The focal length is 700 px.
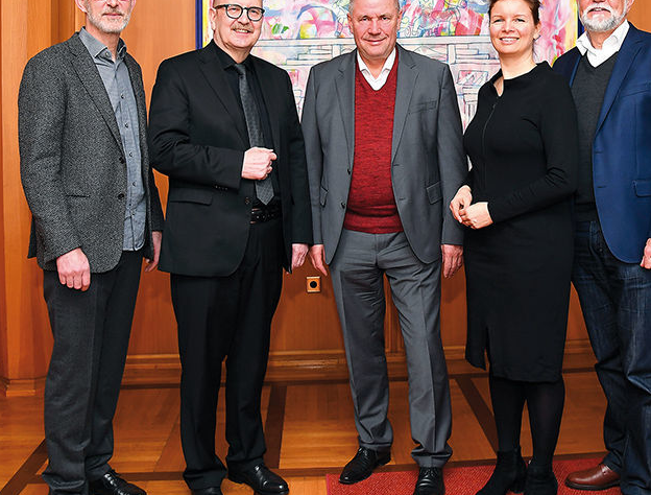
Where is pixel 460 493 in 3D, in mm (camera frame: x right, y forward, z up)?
(486, 2539, -880)

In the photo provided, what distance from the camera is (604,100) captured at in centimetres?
221

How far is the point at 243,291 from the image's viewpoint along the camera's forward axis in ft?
8.16

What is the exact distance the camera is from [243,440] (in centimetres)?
261

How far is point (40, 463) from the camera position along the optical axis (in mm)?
2926

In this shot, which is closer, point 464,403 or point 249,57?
point 249,57

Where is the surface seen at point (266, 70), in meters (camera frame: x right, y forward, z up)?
(-0.22, 2.53, 0.65)

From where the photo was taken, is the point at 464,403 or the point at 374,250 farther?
the point at 464,403

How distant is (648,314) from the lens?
2224 mm

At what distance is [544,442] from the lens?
7.65 ft

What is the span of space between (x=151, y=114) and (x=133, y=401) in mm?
1804

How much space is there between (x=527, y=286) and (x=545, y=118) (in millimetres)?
541

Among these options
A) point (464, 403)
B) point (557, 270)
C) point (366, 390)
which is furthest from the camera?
point (464, 403)

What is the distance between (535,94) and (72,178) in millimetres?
1500

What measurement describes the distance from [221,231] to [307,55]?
1737 mm

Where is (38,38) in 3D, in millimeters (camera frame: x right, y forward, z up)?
(-1466, 3570, 1069)

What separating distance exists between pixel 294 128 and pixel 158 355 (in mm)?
1942

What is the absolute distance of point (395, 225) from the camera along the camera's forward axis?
100.0 inches

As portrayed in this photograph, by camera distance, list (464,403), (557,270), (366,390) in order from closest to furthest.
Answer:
(557,270), (366,390), (464,403)

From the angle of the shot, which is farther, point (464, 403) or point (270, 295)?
point (464, 403)

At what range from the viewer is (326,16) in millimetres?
3738

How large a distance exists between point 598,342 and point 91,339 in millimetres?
1733

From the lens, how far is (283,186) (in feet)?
8.24
